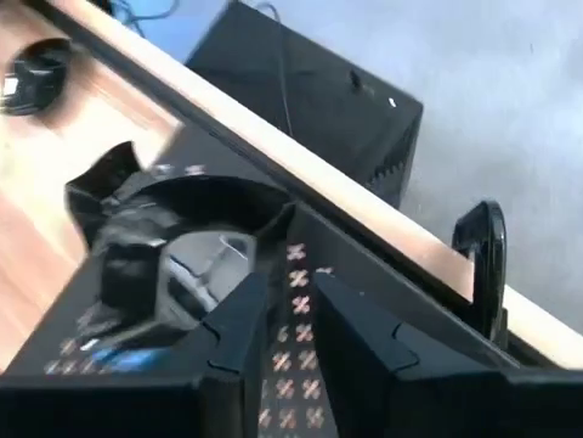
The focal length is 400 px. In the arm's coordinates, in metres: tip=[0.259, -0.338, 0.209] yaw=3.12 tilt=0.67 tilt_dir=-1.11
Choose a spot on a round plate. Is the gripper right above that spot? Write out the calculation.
Round plate: pixel (181, 248)
Going straight down, the gripper lands at: (364, 303)
Offset right in the image ≈ -0.066 m
Offset up in the image ≈ 0.022 m
Image right, in the arm's axes = (cos(yaw), sin(yaw)) = (cos(3.12), sin(3.12)) = (-1.000, 0.022)
Image up, in the arm's axes = (-sin(yaw), cos(yaw)) = (-0.022, -1.000)
Move = offset right × image right + offset up × image up = -0.066 × (-1.000, 0.022) + 0.022 × (-0.022, -1.000) = (0.066, -0.023) m
Goal = tip + move = (0.259, -0.338) + (0.066, -0.023) = (0.325, -0.361) m
Length of the move = √(0.066² + (-0.023)²) = 0.070 m
Lined up (within 0.02 m)? 0.070 ≥ 0.02, so no
